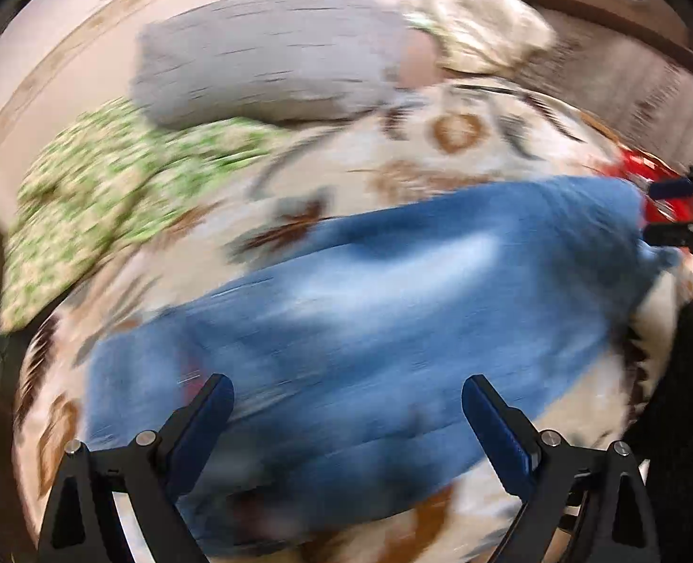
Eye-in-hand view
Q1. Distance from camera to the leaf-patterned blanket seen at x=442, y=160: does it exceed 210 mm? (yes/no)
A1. yes

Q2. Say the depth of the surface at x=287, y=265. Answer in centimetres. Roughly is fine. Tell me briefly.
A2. The camera sees the surface at x=287, y=265 at a depth of 22 cm.

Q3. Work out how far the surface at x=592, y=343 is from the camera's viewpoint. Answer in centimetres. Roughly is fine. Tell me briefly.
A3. In this image, the depth of the surface at x=592, y=343 is roughly 17 cm.

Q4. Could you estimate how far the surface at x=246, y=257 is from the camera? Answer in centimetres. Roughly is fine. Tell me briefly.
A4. The range from the camera to the surface at x=246, y=257 is 30 cm.

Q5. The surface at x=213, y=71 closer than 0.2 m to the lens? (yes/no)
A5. no

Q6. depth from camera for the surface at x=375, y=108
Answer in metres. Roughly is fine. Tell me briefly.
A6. The surface at x=375, y=108 has a depth from the camera of 0.47 m.

